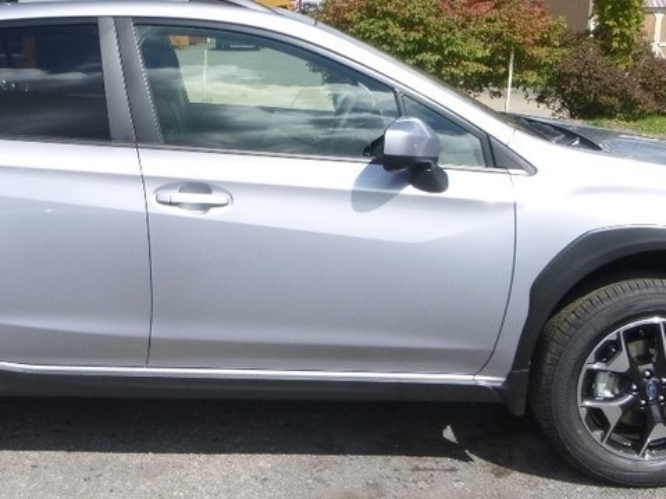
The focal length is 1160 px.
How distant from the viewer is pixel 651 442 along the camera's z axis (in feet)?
14.1

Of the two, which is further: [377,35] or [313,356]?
[377,35]

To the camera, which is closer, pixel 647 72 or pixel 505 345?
pixel 505 345

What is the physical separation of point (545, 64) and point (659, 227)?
14754 mm

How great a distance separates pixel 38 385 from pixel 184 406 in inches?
38.8

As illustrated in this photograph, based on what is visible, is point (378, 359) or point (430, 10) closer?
point (378, 359)

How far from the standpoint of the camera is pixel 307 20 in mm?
4443

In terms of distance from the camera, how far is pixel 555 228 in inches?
162

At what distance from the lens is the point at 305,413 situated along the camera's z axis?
5.00 meters

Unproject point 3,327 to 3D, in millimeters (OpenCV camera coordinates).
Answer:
(-1177, 279, 4068)

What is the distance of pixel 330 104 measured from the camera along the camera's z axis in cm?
425

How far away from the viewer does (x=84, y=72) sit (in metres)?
4.13

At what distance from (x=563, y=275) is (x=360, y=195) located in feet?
2.47

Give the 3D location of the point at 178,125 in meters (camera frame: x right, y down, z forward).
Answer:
(-0.55, -0.45, 4.14)

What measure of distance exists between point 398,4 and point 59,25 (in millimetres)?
14338

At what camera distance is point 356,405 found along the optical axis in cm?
512

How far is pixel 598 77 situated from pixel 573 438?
14215 millimetres

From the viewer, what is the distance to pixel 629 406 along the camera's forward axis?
4.27 metres

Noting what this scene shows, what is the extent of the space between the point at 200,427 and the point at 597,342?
1.66 metres

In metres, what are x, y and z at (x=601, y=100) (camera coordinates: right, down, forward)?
(4.00, -2.24, 17.92)

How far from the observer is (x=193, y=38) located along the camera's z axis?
423cm
